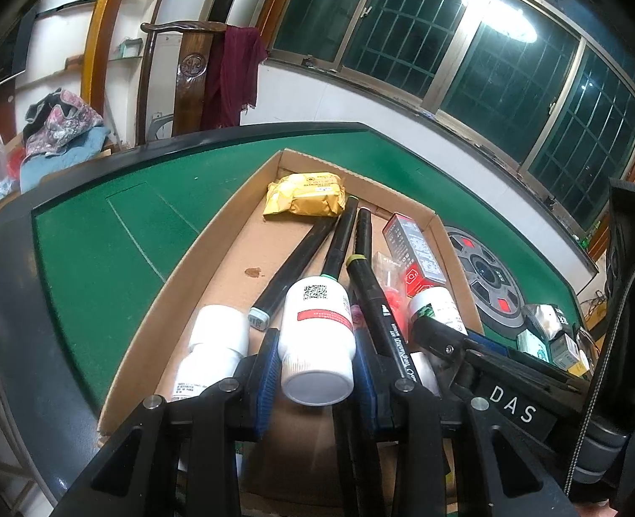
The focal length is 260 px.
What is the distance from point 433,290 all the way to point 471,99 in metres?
1.457

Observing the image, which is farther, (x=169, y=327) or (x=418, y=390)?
(x=169, y=327)

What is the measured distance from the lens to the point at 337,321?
102 millimetres

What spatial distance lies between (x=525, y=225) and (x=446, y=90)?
32.74 inches

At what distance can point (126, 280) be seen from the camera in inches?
5.36

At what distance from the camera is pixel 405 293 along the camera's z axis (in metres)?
0.204

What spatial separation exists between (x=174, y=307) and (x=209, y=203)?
0.430 ft

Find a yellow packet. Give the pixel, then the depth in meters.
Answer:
[305, 194], 0.211 meters

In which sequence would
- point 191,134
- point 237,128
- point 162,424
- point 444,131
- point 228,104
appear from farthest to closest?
point 444,131 → point 228,104 → point 237,128 → point 191,134 → point 162,424

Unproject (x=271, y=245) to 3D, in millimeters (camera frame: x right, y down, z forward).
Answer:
(-36, -10, 200)

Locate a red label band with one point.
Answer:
(320, 314)

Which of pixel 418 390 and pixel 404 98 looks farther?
pixel 404 98

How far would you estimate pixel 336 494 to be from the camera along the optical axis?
8.8 cm

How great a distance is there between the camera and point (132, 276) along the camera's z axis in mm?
140

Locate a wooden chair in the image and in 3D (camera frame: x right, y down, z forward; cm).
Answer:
(195, 74), at (-43.9, -68.1, 69.0)

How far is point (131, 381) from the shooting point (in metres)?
0.078

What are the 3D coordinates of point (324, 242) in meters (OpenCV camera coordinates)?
(0.006, -0.013, 0.214)

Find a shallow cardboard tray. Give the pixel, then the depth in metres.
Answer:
[212,255], 0.155 metres

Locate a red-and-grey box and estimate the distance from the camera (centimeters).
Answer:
(416, 255), 21.0 centimeters

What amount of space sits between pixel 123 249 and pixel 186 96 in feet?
2.915

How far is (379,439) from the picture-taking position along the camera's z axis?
63mm

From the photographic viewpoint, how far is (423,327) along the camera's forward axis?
0.140 metres
